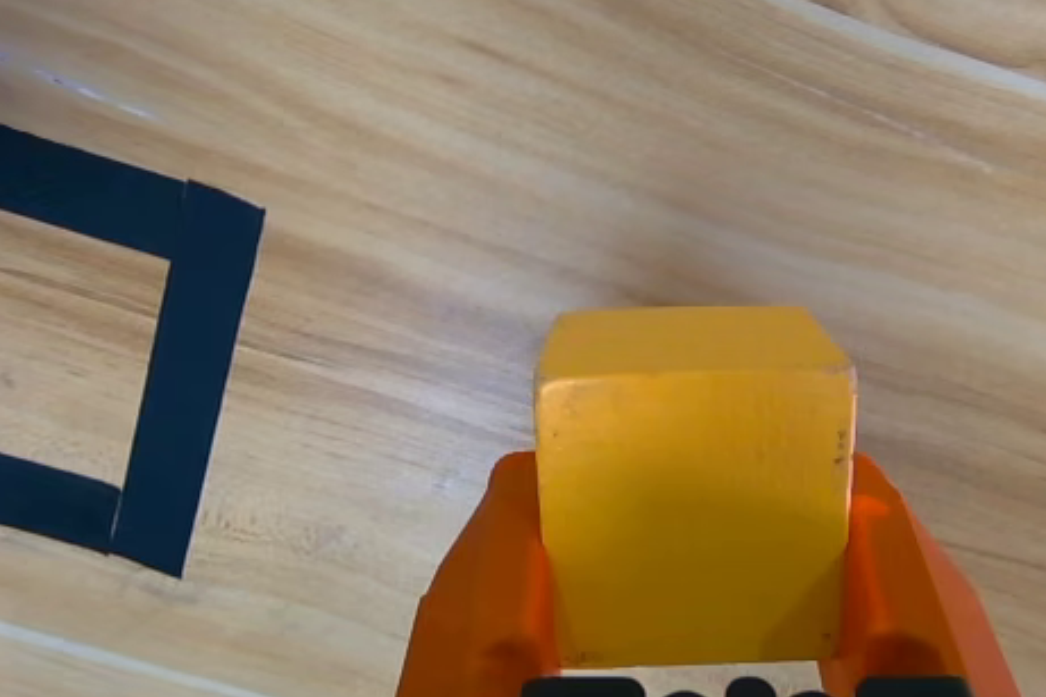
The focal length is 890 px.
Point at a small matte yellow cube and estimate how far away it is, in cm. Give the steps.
Pixel: (697, 427)
Edge pixels: (540, 489), (848, 483)
Span in pixels = sqrt((848 - 540)**2 + (489 - 483)**2) = 308 px
True span ~ 3.8 cm
Distance from the camera = focal length * true span / span in pixels = 890 * 3.8 / 308 = 11.0 cm
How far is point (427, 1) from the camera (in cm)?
20.8
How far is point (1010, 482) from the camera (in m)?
0.239
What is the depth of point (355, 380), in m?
0.229
